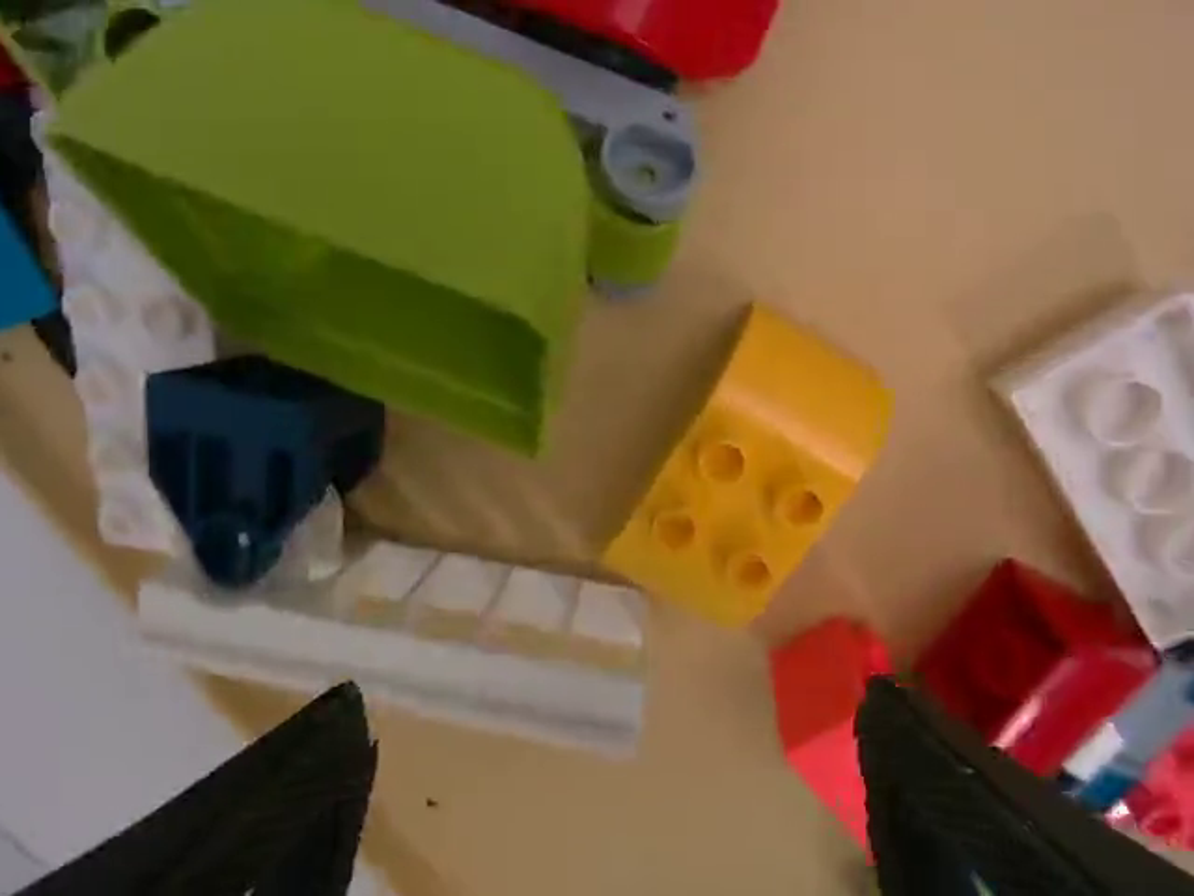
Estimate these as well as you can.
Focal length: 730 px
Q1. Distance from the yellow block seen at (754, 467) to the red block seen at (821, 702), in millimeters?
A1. That's roughly 53 millimeters.

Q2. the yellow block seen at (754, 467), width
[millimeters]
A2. 31 millimeters

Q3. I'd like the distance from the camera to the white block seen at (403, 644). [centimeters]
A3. 13 centimeters, roughly.

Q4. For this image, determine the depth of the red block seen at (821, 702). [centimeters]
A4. The red block seen at (821, 702) sits about 15 centimeters away.

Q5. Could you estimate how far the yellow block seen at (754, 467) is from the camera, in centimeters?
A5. Approximately 13 centimeters.

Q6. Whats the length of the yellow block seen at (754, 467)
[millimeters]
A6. Roughly 58 millimeters.

